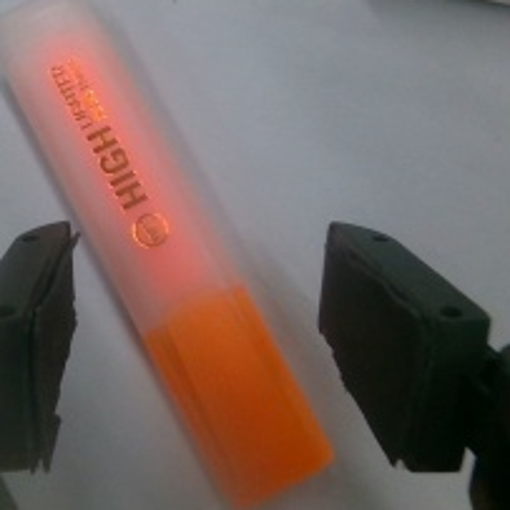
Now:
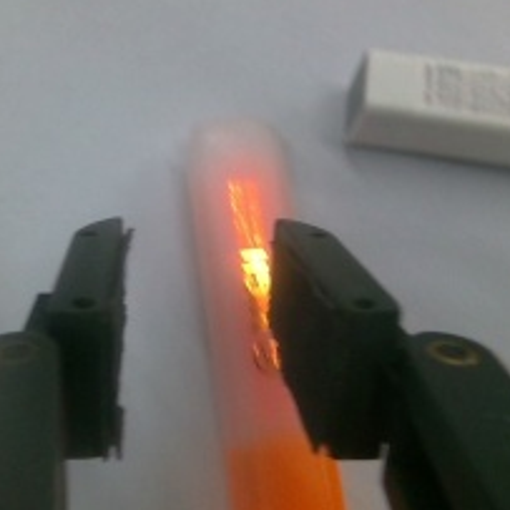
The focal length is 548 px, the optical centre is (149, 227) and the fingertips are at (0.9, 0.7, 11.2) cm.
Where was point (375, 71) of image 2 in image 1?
out of view
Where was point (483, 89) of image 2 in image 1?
out of view
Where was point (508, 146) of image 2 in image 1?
out of view
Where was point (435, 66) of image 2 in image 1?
out of view
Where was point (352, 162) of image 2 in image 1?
[371, 0]
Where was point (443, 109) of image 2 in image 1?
out of view
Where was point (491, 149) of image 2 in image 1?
out of view
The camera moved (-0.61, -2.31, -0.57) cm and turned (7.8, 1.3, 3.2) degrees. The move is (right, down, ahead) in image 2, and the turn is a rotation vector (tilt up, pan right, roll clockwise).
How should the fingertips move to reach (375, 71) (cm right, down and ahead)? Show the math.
Match in image 1: out of view, so can't triangulate
Depth ≈ 14.0 cm
Right of the camera = (x - centre x) * depth / focal length = (375 - 149) * 14.0 / 548 = 5.8 cm
Down from the camera = (y - centre y) * depth / focal length = (71 - 227) * 14.0 / 548 = -4.0 cm
Offset = (right, down, depth) - fingertips = (5.8, -4.0, 14.0) - (0.9, 0.7, 11.2) = (4.9, -4.7, 2.8) cm
If I closed now, would that point be between the fingertips? no
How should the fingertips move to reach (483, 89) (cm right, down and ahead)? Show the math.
Match in image 1: out of view, so can't triangulate
Depth ≈ 13.6 cm
Right of the camera = (x - centre x) * depth / focal length = (483 - 149) * 13.6 / 548 = 8.3 cm
Down from the camera = (y - centre y) * depth / focal length = (89 - 227) * 13.6 / 548 = -3.4 cm
Offset = (right, down, depth) - fingertips = (8.3, -3.4, 13.6) - (0.9, 0.7, 11.2) = (7.4, -4.1, 2.4) cm
If I closed now, would that point be between the fingertips? no
